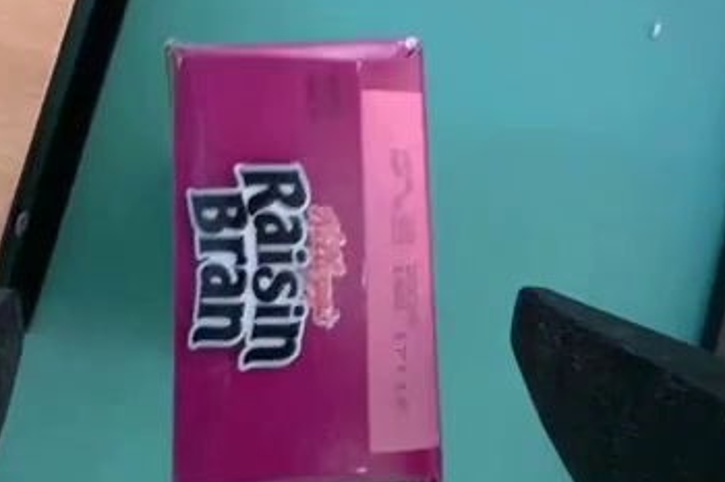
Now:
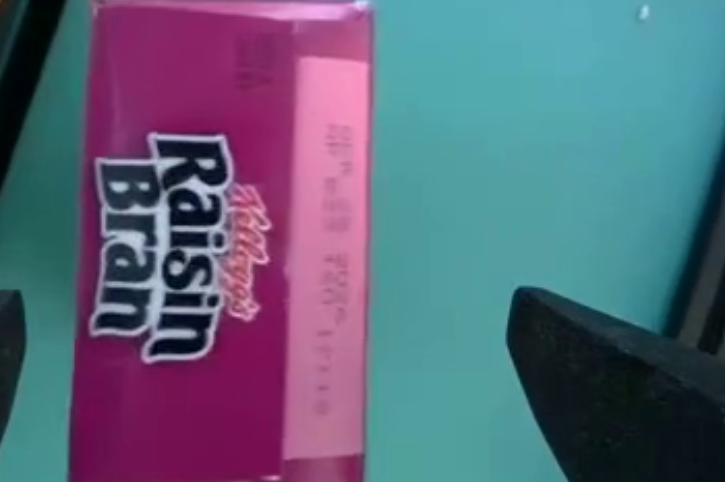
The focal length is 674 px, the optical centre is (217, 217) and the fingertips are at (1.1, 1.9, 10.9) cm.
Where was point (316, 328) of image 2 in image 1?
[392, 332]
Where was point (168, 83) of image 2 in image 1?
[248, 120]
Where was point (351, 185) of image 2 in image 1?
[413, 201]
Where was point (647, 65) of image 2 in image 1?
[663, 80]
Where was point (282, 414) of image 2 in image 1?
[366, 412]
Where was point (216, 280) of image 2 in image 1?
[301, 292]
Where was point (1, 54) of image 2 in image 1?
[56, 103]
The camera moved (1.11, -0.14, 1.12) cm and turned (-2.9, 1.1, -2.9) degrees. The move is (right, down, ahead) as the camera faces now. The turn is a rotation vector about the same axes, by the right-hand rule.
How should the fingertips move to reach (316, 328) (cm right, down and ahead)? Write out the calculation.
Same point in image 1: (392, 332)
Lens distortion: small
Corrected for the turn = (392, 332) rotated by (2.9, -1.1, 2.9) degrees = (372, 305)
Shift in x = 372 - 316 = 56 px
Pixels from centre = 372 - 217 = 155 px
Depth = (focal length · move right - pixels from centre · move ahead) / shift = (674 · 1.11 - 155 · 1.12) / 56 = (748.14 - 173.6) / 56 = 574.54 / 56 = 10.3 cm
Right of the camera = (x - centre x) · depth / focal length = (316 - 217) · 10.3 / 674 = 1.5 cm
Down from the camera = (y - centre y) · depth / focal length = (328 - 217) · 10.3 / 674 = 1.7 cm
Offset = (right, down, depth) - fingertips = (1.5, 1.7, 10.3) - (1.1, 1.9, 10.9) = (0.4, -0.2, -0.6) cm
Is that point where the fingertips would close? yes
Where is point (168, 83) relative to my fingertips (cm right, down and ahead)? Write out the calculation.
Same point in image 1: (248, 120)
Lens distortion: small
Corrected for the turn = (248, 120) rotated by (2.9, -1.1, 2.9) degrees = (241, 86)
Shift in x = 241 - 168 = 73 px
Pixels from centre = 241 - 217 = 24 px
Depth = (focal length · move right - pixels from centre · move ahead) / shift = (674 · 1.11 - 24 · 1.12) / 73 = (748.14 - 26.88) / 73 = 721.26 / 73 = 9.9 cm
Right of the camera = (x - centre x) · depth / focal length = (168 - 217) · 9.9 / 674 = -0.7 cm
Down from the camera = (y - centre y) · depth / focal length = (83 - 217) · 9.9 / 674 = -2.0 cm
Offset = (right, down, depth) - fingertips = (-0.7, -2.0, 9.9) - (1.1, 1.9, 10.9) = (-1.8, -3.9, -1.0) cm
Is that point where the fingertips would close? no
